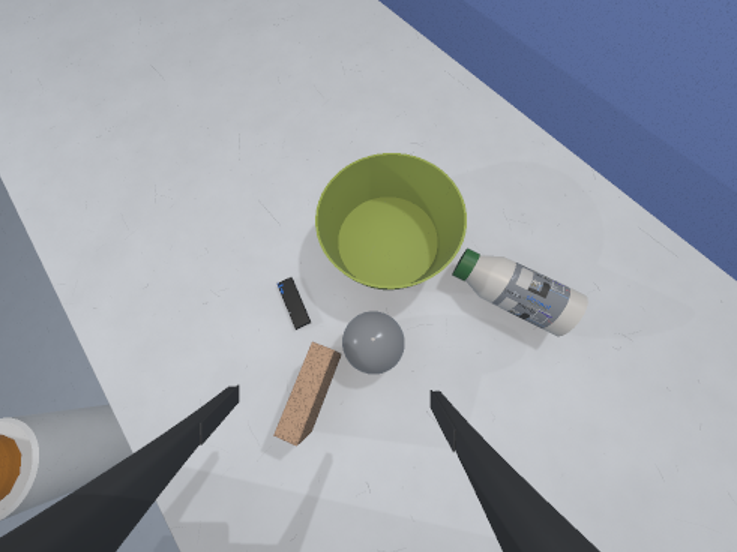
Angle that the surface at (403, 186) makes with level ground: 75 deg
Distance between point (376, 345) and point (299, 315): 10 cm
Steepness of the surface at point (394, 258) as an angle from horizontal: 0 deg
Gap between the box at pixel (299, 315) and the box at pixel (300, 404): 3 cm
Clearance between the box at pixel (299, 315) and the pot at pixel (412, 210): 5 cm
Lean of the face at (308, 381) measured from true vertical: 90 deg
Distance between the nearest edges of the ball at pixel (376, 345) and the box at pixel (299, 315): 4 cm
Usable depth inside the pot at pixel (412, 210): 5 cm
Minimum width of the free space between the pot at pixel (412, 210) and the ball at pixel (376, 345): 2 cm
